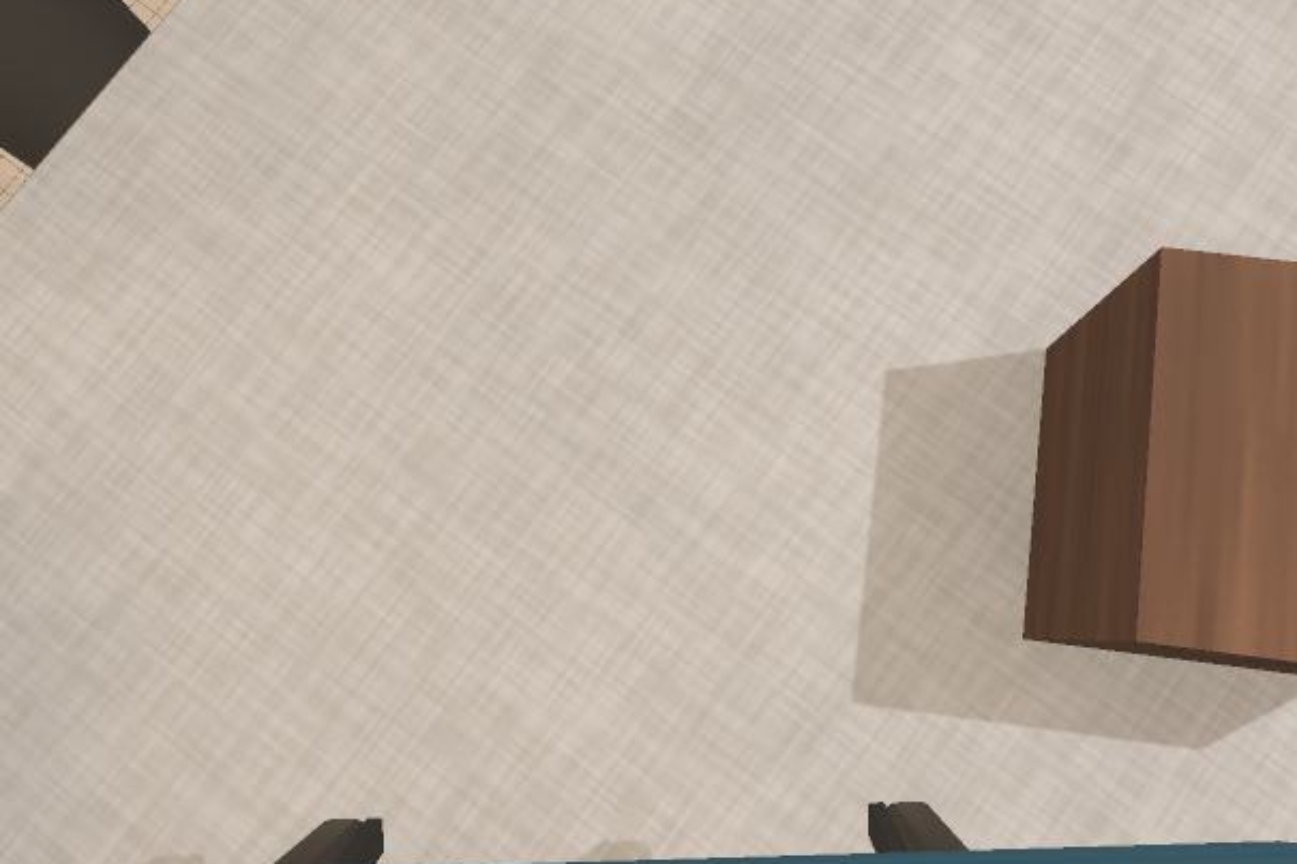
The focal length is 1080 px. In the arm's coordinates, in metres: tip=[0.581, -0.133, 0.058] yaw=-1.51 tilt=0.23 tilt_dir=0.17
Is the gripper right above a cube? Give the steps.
Cube: pixel (1210, 468)
Going straight down, the gripper lands at: (655, 767)
Offset right in the picture ~ 0.088 m
Offset up in the picture ~ 0.048 m
Picture right, in the arm's axes = (cos(yaw), sin(yaw)) = (cos(-1.51), sin(-1.51)) = (0.061, -0.998)
Picture up, in the arm's axes = (-sin(yaw), cos(yaw)) = (0.998, 0.061)
Move = offset right * picture right + offset up * picture up = 0.088 * (0.061, -0.998) + 0.048 * (0.998, 0.061) = (0.053, -0.085) m
Target = tip + move = (0.581, -0.133) + (0.053, -0.085) = (0.634, -0.218) m
Length of the move = sqrt(0.053**2 + (-0.085)**2) = 0.100 m
Lined up (within 0.02 m)? 0.100 >= 0.02, so no
